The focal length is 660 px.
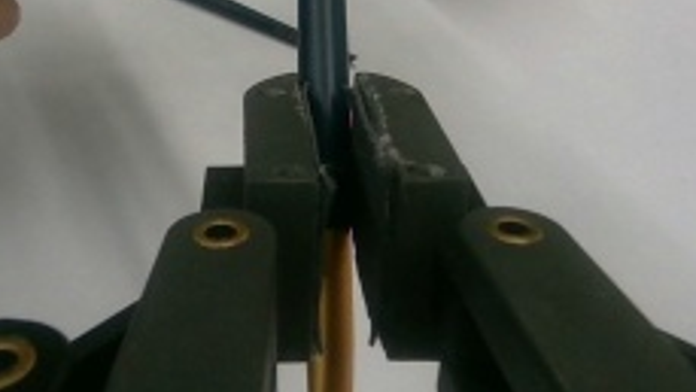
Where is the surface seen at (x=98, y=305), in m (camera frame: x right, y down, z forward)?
(-0.078, 0.034, 0.201)

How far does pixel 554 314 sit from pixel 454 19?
251mm

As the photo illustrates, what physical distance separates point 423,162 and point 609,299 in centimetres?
2.6

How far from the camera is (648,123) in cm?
26.6

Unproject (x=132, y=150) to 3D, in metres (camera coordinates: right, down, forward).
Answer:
(-0.080, -0.017, 0.238)

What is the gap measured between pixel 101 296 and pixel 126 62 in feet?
0.353

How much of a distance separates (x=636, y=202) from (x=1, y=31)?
215 mm

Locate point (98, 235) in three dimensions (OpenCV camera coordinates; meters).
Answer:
(-0.084, 0.013, 0.215)

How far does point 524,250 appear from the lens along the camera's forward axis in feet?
0.238

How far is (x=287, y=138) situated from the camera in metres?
0.087

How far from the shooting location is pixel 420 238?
0.265ft

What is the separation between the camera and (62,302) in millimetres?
201

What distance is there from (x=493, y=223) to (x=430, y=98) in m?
0.192

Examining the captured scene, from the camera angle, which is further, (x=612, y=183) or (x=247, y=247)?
(x=612, y=183)

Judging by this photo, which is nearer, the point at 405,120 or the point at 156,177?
the point at 405,120

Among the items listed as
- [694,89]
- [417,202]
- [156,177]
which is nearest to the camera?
[417,202]

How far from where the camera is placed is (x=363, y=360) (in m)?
0.199

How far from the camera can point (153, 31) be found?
0.277 metres

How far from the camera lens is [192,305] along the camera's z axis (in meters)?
0.062

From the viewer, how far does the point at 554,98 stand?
27.0 centimetres

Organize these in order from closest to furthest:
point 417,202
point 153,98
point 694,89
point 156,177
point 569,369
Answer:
point 569,369, point 417,202, point 156,177, point 153,98, point 694,89

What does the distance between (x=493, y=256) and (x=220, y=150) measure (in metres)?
0.182
